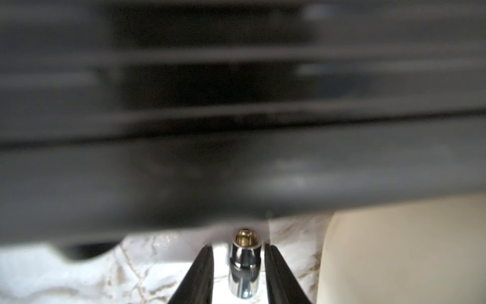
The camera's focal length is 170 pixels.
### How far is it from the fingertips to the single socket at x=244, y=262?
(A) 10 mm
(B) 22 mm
A

